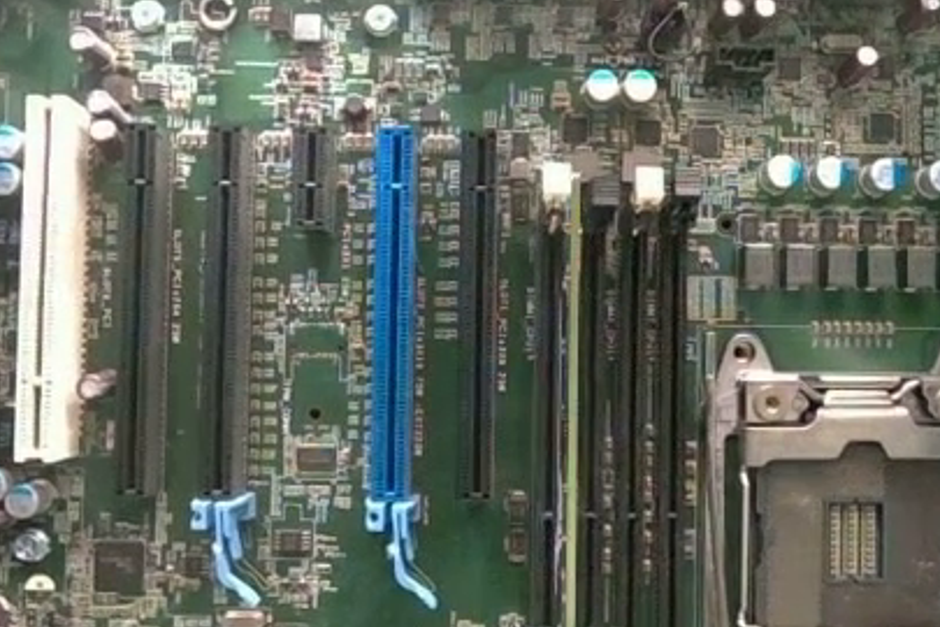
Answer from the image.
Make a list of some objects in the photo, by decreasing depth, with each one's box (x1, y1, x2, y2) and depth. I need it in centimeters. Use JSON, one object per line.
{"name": "black RAM slot", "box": [529, 221, 569, 627], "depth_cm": 23.1}
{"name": "black RAM slot", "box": [578, 181, 627, 627], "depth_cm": 22.8}
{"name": "black RAM slot", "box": [460, 130, 499, 499], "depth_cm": 22.7}
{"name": "black PCI slot", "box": [202, 128, 255, 492], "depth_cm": 22.5}
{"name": "black RAM slot", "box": [292, 128, 337, 230], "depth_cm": 22.4}
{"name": "black PCI slot", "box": [114, 123, 174, 495], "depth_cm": 22.1}
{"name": "blue PCI slot", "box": [364, 125, 439, 608], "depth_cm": 22.1}
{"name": "white PCI slot", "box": [14, 95, 91, 464], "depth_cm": 21.6}

